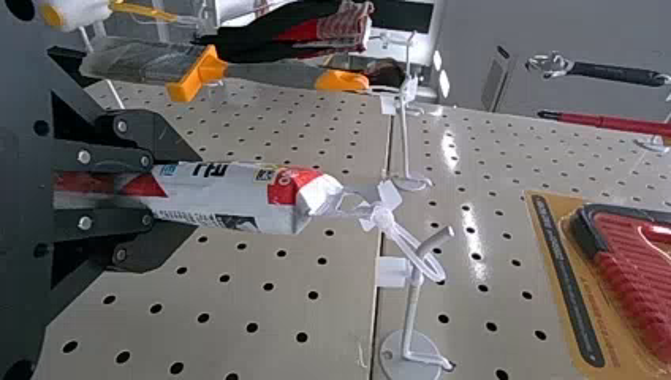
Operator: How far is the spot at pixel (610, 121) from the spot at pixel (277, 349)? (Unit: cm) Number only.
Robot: 29.4
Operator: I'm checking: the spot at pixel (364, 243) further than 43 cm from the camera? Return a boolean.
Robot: False
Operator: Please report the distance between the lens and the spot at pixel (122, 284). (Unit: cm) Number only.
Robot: 21.2
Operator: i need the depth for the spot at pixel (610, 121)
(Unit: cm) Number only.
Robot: 26.6
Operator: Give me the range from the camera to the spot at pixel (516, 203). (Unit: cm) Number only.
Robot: 31.9
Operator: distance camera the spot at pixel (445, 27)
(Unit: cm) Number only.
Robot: 333.2
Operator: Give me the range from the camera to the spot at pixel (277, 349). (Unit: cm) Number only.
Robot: 18.9
